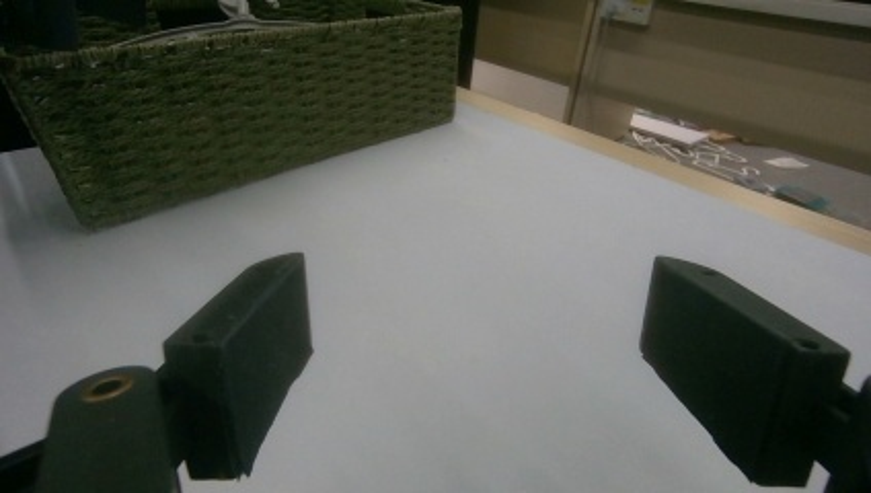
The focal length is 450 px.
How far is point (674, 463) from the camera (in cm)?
20.2
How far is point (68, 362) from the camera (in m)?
0.23
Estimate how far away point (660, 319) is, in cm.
9.5
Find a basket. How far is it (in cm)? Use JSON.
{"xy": [247, 93], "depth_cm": 35.4}
